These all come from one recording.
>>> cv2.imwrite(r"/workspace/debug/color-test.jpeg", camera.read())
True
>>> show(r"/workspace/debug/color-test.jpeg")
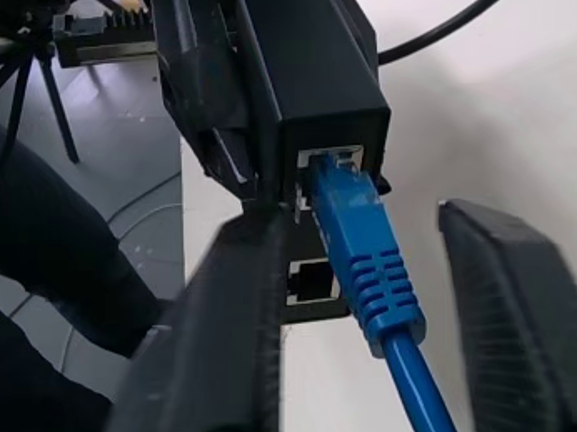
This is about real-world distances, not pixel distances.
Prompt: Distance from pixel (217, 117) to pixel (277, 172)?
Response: 17 mm

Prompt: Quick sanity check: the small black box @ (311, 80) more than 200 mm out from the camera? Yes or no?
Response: no

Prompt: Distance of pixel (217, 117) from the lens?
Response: 120 mm

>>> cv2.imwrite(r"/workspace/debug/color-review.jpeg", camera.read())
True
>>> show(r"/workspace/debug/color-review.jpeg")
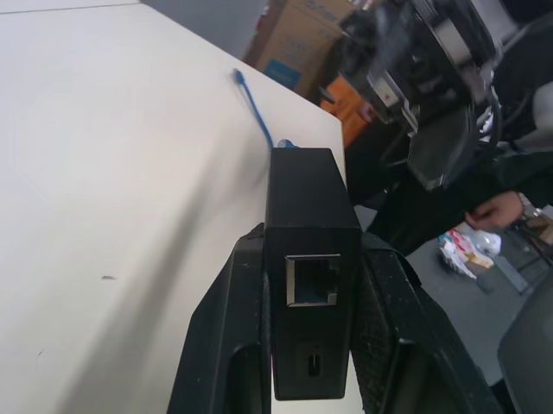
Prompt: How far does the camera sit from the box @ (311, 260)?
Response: 73 mm

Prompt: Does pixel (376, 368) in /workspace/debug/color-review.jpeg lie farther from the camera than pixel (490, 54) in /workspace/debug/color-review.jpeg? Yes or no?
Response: no

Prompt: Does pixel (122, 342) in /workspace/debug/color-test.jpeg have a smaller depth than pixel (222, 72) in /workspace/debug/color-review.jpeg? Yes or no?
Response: no

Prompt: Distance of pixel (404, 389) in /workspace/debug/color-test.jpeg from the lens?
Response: 87 mm

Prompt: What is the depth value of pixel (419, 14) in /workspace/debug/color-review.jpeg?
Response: 158 mm

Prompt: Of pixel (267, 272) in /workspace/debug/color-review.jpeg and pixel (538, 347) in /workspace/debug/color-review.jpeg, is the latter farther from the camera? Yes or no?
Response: yes

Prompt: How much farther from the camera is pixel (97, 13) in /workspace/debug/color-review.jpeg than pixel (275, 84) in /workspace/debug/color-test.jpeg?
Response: 299 mm

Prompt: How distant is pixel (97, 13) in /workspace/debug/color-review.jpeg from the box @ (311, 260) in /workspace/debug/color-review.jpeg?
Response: 476 mm

